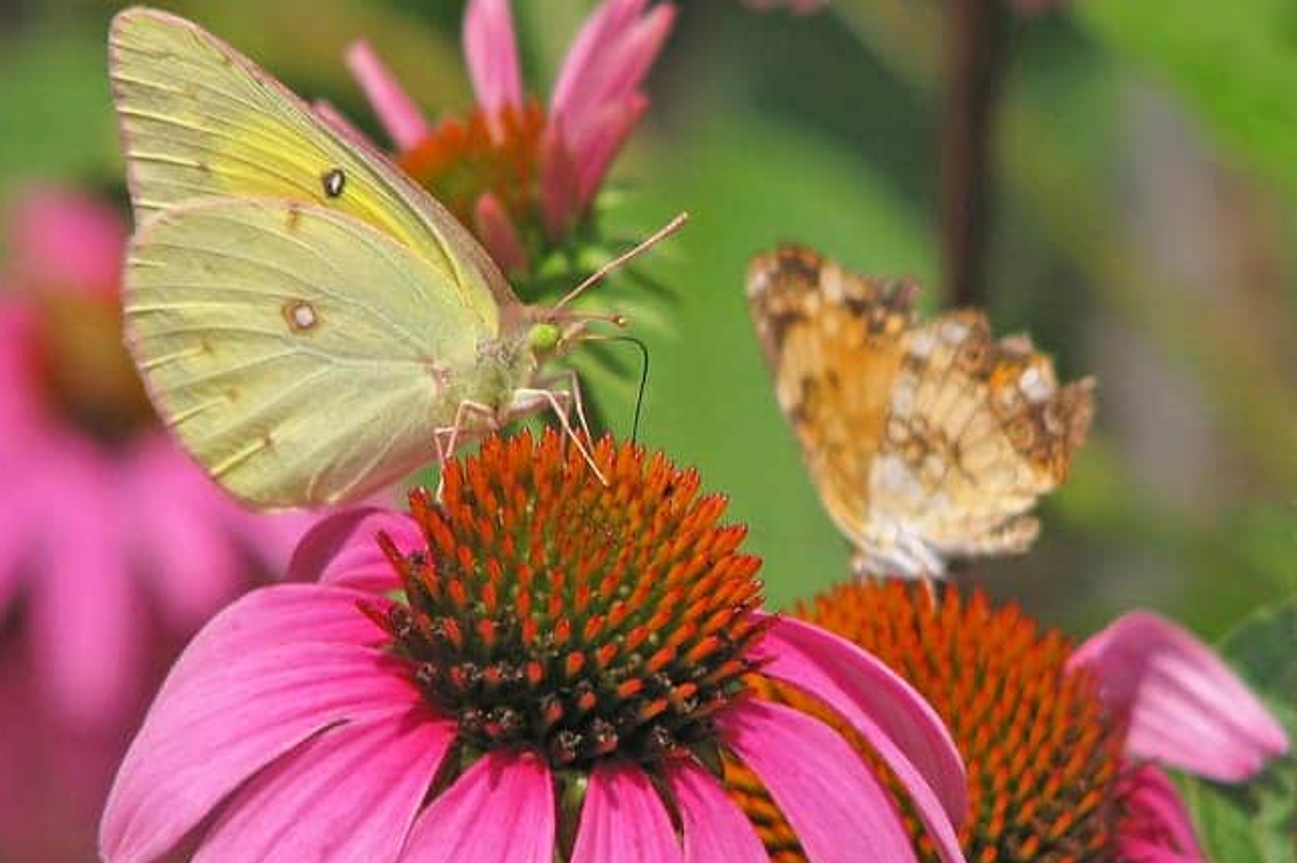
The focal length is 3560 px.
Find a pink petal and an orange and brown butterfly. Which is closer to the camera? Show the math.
Pink petal: at (848, 845), depth ≈ 25.4 cm
Orange and brown butterfly: at (912, 416), depth ≈ 29.8 cm
Compare the depths: 25.4 < 29.8
Closer to the camera: pink petal
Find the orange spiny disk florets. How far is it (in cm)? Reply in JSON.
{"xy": [1007, 775], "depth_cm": 28.1}
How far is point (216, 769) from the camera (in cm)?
25.4
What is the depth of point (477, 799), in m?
0.26
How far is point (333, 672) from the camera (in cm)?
26.5
